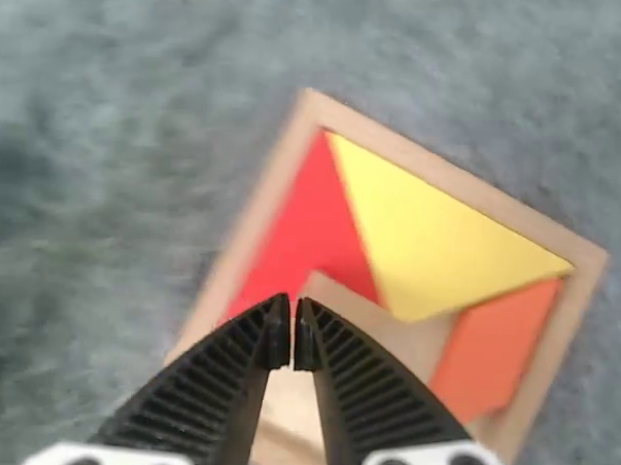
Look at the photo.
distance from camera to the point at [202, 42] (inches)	7
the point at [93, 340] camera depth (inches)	7
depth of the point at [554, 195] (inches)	7
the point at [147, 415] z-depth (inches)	3
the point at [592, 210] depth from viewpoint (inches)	7
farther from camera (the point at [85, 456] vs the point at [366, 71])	point at [366, 71]
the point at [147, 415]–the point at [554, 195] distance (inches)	6
